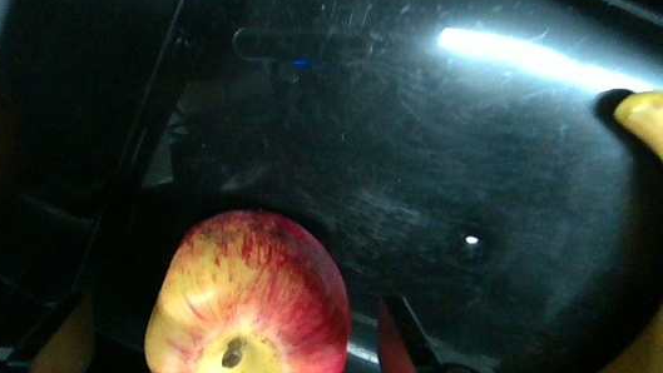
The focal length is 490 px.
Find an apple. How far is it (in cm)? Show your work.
Location: (251, 322)
Opposite edges: (159, 293), (346, 359)
Size in pixels = √((346 − 159)² + (359 − 293)²) = 198 px
Physical size ≈ 6.3 cm
Distance from the camera = focal length × physical size / size in pixels = 490 × 6.3 / 198 = 15.6 cm
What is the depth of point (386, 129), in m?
0.195
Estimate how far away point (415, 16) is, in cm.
18.6
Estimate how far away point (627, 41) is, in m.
0.181
